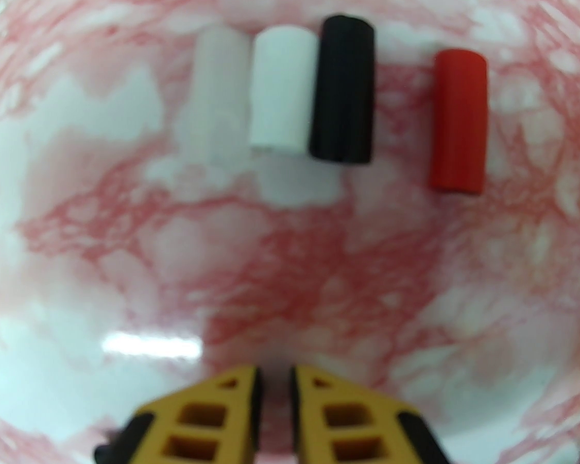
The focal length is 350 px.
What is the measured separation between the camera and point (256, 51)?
7.7 cm

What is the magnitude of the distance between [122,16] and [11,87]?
55 mm

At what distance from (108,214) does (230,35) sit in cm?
6.2

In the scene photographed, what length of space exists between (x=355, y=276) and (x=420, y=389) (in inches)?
1.81

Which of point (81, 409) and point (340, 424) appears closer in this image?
point (340, 424)

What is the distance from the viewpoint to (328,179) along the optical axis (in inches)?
3.52

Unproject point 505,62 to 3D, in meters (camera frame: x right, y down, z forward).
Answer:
(0.072, -0.054, 0.085)

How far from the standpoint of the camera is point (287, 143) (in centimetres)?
7.8

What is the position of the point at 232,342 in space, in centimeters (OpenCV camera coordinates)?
(-1.6, 3.2, 9.4)

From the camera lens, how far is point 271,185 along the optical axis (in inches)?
3.54

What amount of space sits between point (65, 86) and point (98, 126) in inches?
0.91

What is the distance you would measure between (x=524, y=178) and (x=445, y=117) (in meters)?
0.039

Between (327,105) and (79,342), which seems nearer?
(327,105)

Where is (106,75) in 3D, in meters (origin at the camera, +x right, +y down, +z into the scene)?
(-0.057, -0.048, 0.087)

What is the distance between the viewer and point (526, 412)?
0.097 meters

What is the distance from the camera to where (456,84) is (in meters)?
0.074

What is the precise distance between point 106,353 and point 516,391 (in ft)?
0.485

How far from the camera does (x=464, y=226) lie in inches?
3.55

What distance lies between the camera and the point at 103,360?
96 mm

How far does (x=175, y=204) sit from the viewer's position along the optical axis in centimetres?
9.1
